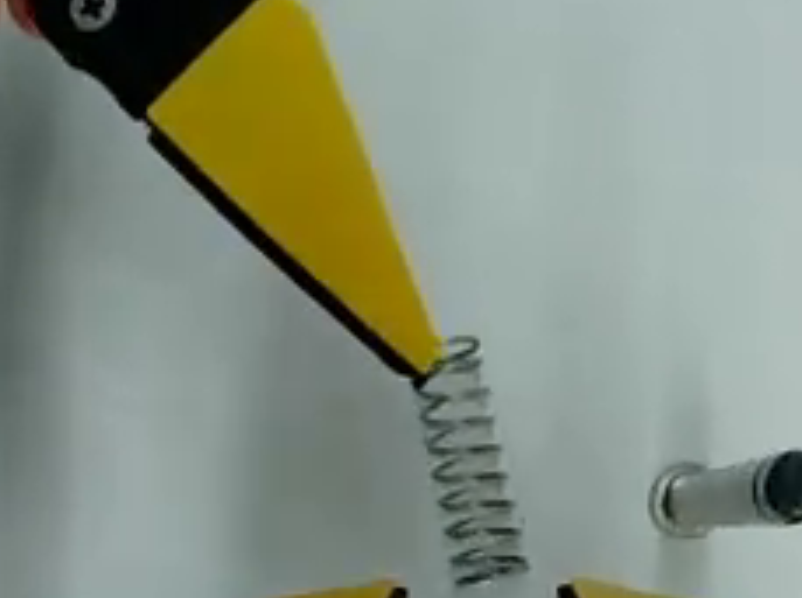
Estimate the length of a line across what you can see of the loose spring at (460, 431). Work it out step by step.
Real size ~ 5.4 cm
Opposite edges: (444, 343), (490, 583)
Apparent size = sqrt((490 - 444)**2 + (583 - 343)**2) = 244 px
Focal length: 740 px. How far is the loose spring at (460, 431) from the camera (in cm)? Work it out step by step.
Distance from the camera = focal length * real size / apparent size = 740 * 5.4 / 244 = 16.4 cm
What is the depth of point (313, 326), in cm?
16.6
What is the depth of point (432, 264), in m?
0.172
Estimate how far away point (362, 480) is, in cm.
15.5
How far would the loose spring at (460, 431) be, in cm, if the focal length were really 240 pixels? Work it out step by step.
Distance from the camera = focal length * real size / apparent size = 240 * 5.4 / 244 = 5.3 cm
